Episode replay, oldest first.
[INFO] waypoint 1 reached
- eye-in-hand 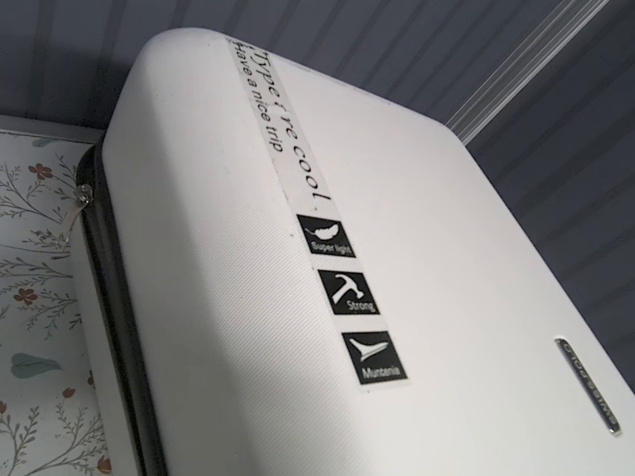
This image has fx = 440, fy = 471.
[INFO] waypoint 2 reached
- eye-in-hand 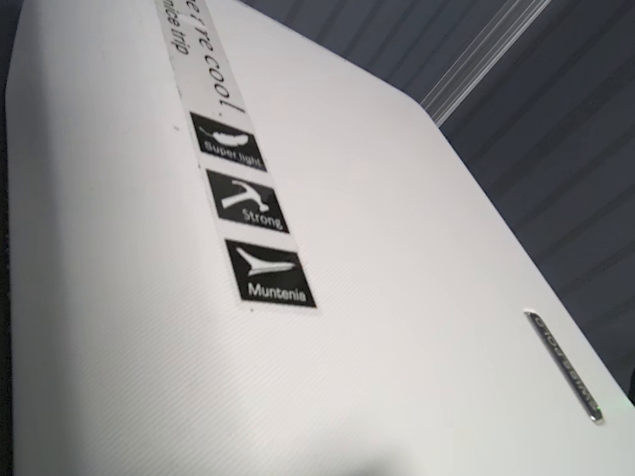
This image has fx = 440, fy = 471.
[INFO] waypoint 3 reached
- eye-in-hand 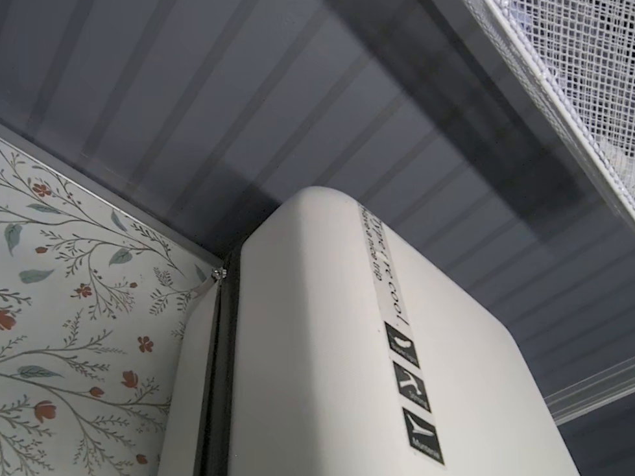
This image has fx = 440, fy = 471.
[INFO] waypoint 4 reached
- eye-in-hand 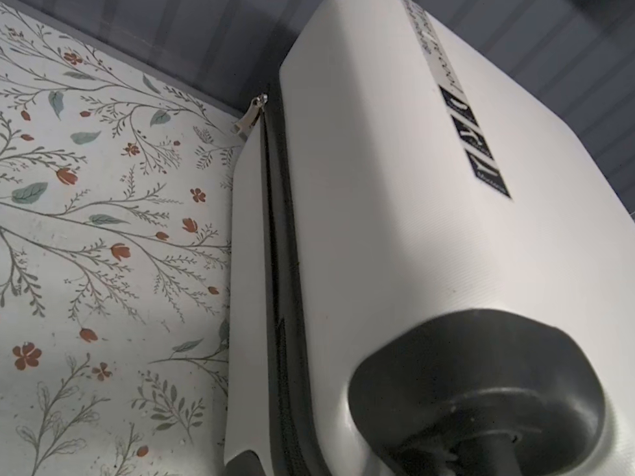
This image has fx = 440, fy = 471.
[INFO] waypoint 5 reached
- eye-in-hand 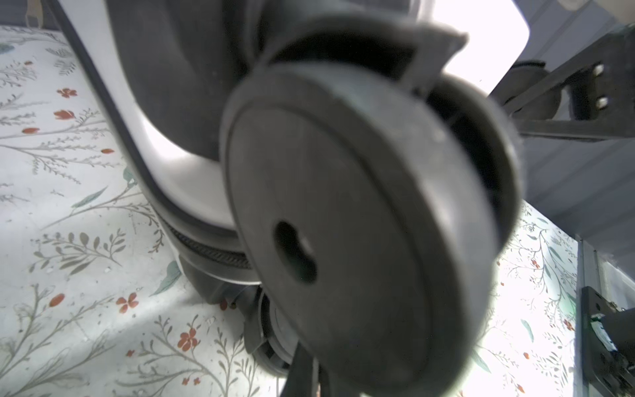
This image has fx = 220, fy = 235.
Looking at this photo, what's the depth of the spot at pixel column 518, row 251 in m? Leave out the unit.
0.382
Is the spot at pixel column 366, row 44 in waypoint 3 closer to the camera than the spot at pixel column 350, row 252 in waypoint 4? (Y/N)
N
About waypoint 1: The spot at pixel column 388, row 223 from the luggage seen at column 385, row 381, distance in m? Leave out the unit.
0.089
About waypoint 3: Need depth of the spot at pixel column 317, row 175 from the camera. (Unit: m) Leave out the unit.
0.525
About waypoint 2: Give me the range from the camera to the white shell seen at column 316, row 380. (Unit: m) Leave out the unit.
0.113
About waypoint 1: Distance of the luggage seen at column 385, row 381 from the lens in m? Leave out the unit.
0.166
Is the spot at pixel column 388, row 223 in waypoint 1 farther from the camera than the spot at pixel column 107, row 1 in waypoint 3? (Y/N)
N
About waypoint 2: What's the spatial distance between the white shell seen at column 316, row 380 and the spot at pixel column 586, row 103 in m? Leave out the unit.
0.703
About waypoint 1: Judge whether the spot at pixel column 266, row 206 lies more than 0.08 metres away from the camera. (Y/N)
Y
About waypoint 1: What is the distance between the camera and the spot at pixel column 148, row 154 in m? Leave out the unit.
0.196
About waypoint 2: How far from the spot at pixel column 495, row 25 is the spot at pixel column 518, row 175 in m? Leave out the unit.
0.209
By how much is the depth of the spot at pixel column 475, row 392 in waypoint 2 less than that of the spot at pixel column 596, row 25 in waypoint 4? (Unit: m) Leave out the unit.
0.426
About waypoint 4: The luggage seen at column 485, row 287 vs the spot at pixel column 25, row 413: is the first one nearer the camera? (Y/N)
Y
